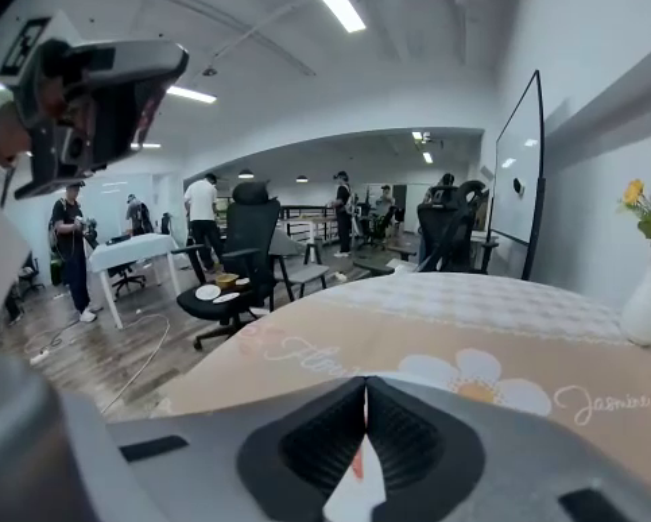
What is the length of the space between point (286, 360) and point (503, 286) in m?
0.577

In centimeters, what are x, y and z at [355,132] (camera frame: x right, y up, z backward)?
(40.3, 204.3, -296.2)

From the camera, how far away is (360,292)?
46.5 cm

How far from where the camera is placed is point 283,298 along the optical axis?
2319 mm

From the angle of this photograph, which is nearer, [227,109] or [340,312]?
[340,312]

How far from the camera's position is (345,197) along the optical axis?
379.9 centimetres

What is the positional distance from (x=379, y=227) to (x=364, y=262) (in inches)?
148.74

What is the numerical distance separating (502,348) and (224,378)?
1.258 ft

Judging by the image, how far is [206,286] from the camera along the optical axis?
1.324m

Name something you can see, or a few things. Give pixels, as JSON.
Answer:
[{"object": "plate", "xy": [353, 510]}]

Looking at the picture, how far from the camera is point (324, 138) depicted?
3.324 m

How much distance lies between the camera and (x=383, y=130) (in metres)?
2.712

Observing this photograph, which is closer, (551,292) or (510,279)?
(551,292)

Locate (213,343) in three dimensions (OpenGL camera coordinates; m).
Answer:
(-0.930, -0.642, -1.524)

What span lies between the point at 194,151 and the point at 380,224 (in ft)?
19.788

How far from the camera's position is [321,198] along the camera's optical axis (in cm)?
544.5

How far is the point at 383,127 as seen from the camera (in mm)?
2691

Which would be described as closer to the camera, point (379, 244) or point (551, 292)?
point (551, 292)
